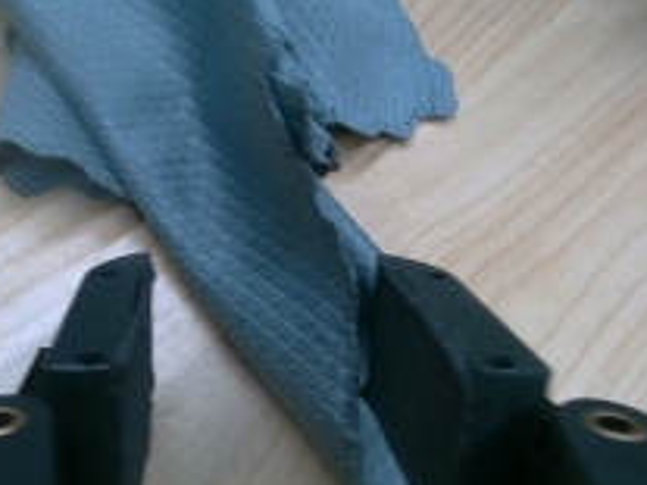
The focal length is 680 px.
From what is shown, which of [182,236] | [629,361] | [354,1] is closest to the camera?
[182,236]

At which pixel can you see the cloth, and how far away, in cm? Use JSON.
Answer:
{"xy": [239, 164], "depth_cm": 11.7}

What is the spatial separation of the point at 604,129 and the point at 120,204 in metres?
0.12

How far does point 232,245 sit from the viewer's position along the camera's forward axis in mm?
112

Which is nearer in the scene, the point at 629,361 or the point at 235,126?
the point at 235,126

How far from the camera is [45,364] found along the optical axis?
0.218 feet

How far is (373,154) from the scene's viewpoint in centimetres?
15.5

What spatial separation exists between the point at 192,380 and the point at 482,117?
0.10 meters

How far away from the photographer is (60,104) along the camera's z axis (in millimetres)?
124

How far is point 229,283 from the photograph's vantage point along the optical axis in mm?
107

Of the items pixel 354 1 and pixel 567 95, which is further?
pixel 567 95

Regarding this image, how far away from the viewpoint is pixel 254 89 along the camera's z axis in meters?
0.12

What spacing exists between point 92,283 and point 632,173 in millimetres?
132

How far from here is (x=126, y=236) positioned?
0.397 ft

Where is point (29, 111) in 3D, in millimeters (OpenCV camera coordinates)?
(-55, -25, 121)

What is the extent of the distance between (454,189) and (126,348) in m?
0.10

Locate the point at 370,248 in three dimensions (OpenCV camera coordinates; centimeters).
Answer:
(0.7, 0.1, 10.7)

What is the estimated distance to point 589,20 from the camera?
20.1 cm
